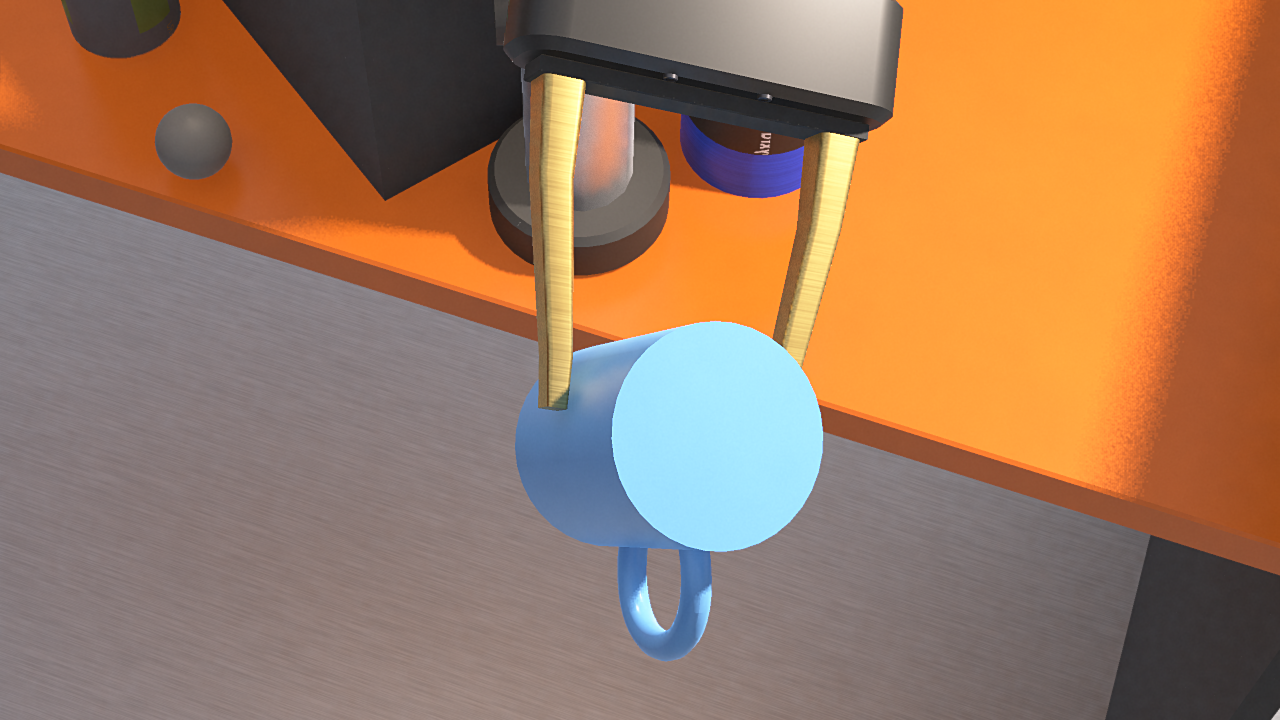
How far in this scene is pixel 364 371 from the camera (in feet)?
6.505

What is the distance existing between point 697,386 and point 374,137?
0.522 m

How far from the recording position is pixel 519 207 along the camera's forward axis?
1089 mm

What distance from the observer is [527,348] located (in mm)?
2001

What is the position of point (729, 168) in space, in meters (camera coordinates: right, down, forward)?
(0.050, -0.108, 1.122)

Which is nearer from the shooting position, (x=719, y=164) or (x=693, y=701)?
(x=719, y=164)

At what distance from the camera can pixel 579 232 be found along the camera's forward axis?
3.547ft

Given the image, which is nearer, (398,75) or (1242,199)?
(398,75)

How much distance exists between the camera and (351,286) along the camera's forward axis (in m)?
2.037

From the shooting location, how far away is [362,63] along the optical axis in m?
1.036

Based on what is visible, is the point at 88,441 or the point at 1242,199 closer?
the point at 1242,199

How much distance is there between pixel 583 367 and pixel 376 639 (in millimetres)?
1228

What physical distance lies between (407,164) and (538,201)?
1.622ft

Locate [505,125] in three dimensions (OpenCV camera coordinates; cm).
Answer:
(-7.8, -13.6, 115.2)

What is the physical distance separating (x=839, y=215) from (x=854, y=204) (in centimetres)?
46.9

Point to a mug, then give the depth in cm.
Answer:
(674, 459), 60.3 cm

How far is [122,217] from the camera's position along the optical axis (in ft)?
6.815

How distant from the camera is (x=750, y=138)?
1094 millimetres
